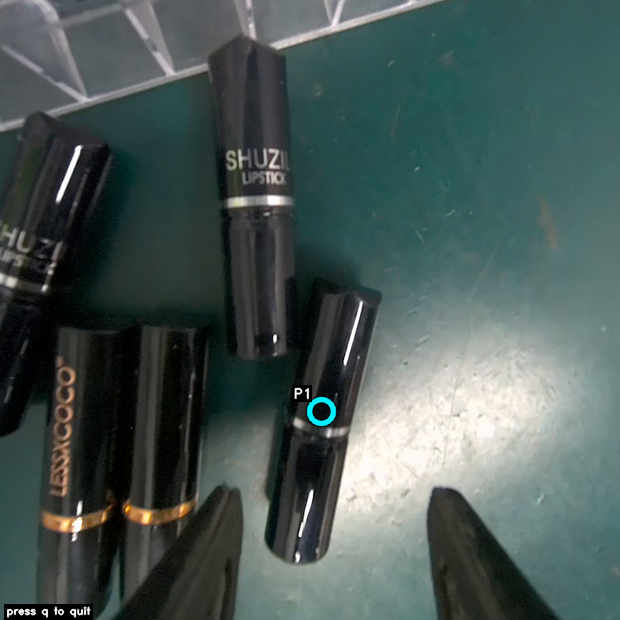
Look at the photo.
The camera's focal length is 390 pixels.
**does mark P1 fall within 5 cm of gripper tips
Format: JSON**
{"estimate": true}

